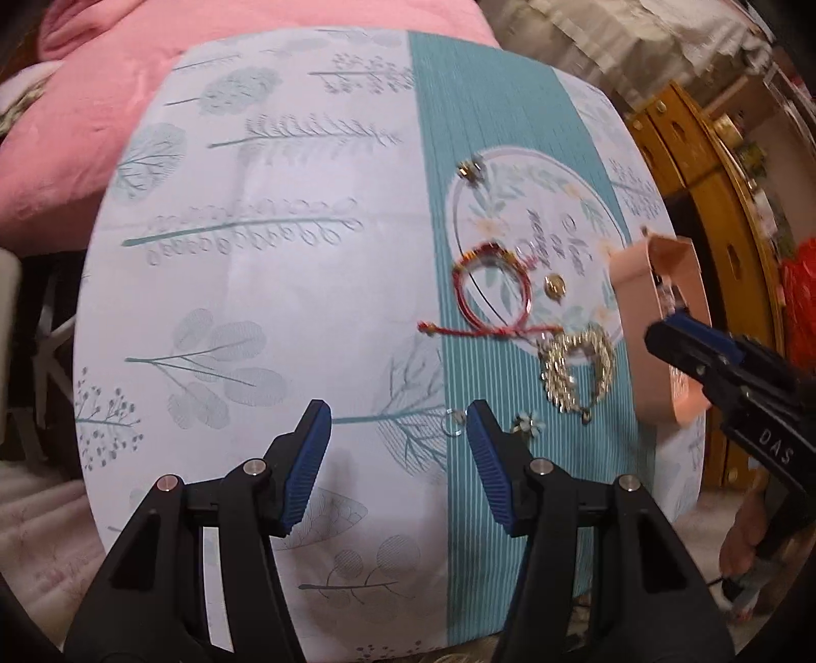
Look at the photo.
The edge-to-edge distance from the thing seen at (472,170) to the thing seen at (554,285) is 9.1 cm.
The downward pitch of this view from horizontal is 74 deg.
